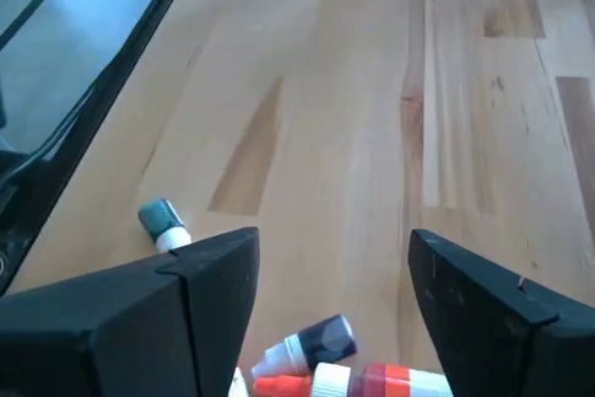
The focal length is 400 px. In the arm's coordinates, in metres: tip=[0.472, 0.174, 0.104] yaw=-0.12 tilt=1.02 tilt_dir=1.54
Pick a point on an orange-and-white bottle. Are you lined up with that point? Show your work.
Orange-and-white bottle: pixel (362, 380)
Spot straight below the gripper: (352, 335)
Error right in the picture ≈ 0.003 m
Error up in the picture ≈ -0.021 m
Picture right, in the arm's axes = (cos(yaw), sin(yaw)) = (cos(-0.12), sin(-0.12)) = (0.993, -0.120)
Picture up, in the arm's axes = (-sin(yaw), cos(yaw)) = (0.120, 0.993)
Move = error right · picture right + error up · picture up = 0.003 · (0.993, -0.120) + (-0.021) · (0.120, 0.993) = (0.000, -0.021) m
Goal = tip + move = (0.472, 0.174) + (0.000, -0.021) = (0.472, 0.153) m
Length of the move = √(0.000² + (-0.021)²) = 0.021 m
Lined up (within 0.02 m)? 0.021 ≥ 0.02, so no
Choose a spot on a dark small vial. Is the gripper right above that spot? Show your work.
Dark small vial: pixel (307, 344)
Spot straight below the gripper: (352, 335)
Error right in the picture ≈ -0.021 m
Error up in the picture ≈ -0.004 m
Picture right, in the arm's axes = (cos(yaw), sin(yaw)) = (cos(-0.12), sin(-0.12)) = (0.993, -0.120)
Picture up, in the arm's axes = (-sin(yaw), cos(yaw)) = (0.120, 0.993)
Move = error right · picture right + error up · picture up = -0.021 · (0.993, -0.120) + (-0.004) · (0.120, 0.993) = (-0.021, -0.001) m
Goal = tip + move = (0.472, 0.174) + (-0.021, -0.001) = (0.451, 0.173) m
Length of the move = √((-0.021)² + (-0.001)²) = 0.021 m
Lined up (within 0.02 m)? 0.021 ≥ 0.02, so no
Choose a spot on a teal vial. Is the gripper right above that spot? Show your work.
Teal vial: pixel (162, 224)
Spot straight below the gripper: (352, 335)
Error right in the picture ≈ -0.100 m
Error up in the picture ≈ 0.058 m
Picture right, in the arm's axes = (cos(yaw), sin(yaw)) = (cos(-0.12), sin(-0.12)) = (0.993, -0.120)
Picture up, in the arm's axes = (-sin(yaw), cos(yaw)) = (0.120, 0.993)
Move = error right · picture right + error up · picture up = -0.100 · (0.993, -0.120) + 0.058 · (0.120, 0.993) = (-0.092, 0.070) m
Goal = tip + move = (0.472, 0.174) + (-0.092, 0.070) = (0.380, 0.244) m
Length of the move = √((-0.092)² + 0.070²) = 0.116 m
Lined up (within 0.02 m)? 0.116 ≥ 0.02, so no
